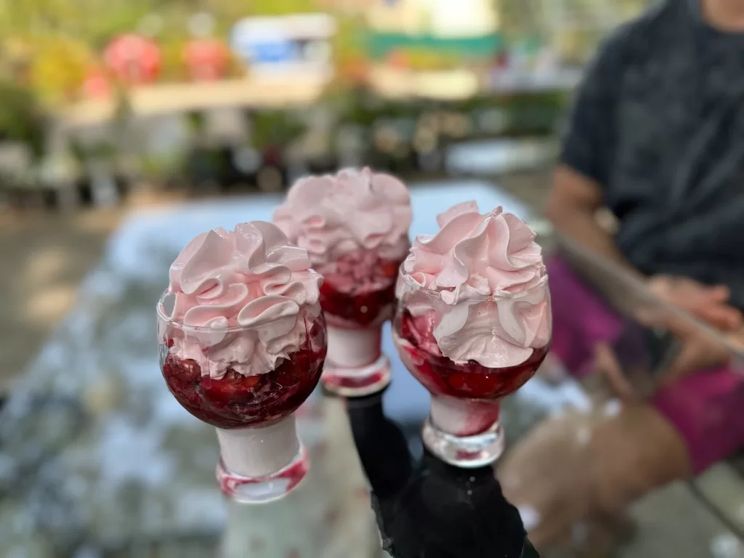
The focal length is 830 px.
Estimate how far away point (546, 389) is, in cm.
55.8
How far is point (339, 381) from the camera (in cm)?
50.7
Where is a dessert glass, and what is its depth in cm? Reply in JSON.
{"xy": [248, 407], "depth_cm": 38.5}
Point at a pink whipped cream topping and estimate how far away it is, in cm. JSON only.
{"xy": [479, 277], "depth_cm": 39.0}
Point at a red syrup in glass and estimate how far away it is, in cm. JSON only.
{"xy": [248, 390], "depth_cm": 37.9}
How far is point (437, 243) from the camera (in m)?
0.409
